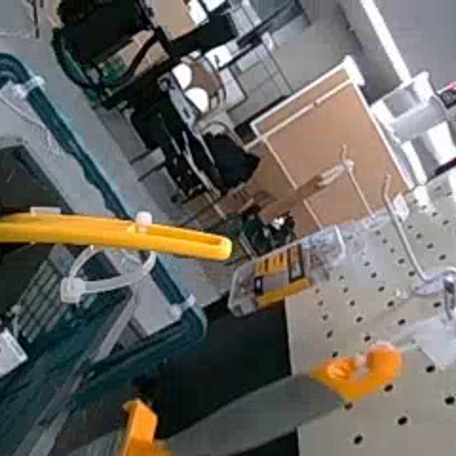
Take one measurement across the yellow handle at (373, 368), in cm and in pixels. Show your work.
Physical span ≈ 3.0 cm
Edge pixels: (328, 385), (401, 359)
Span in pixels = √((401 - 328)² + (385 - 359)²) = 77 px
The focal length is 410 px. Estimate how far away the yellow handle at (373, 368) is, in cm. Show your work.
Depth = focal length · physical span / span in pixels = 410 · 3.0 / 77 = 16.0 cm
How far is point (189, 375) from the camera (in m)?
0.583
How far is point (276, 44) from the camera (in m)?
5.213
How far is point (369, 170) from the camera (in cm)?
341.1
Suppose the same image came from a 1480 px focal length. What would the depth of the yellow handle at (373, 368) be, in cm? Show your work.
Depth = focal length · physical span / span in pixels = 1480 · 3.0 / 77 = 57.7 cm
